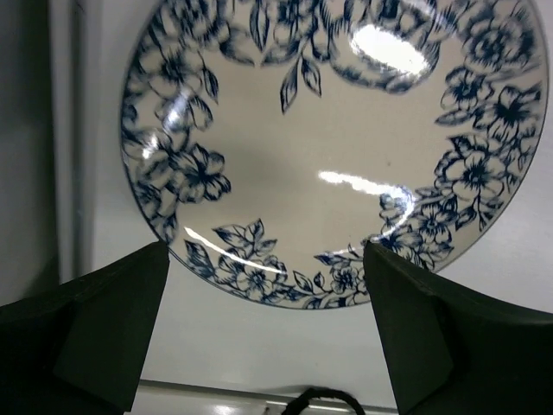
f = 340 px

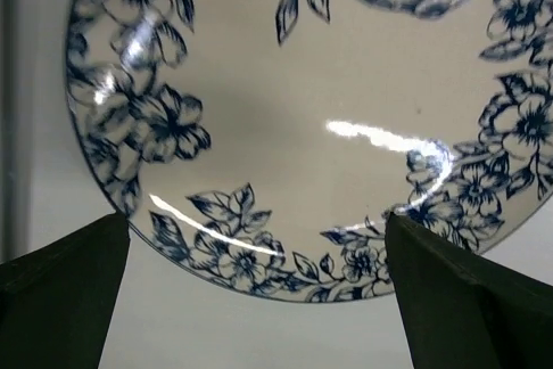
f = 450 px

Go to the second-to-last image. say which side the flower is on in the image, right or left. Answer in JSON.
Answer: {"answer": "right"}
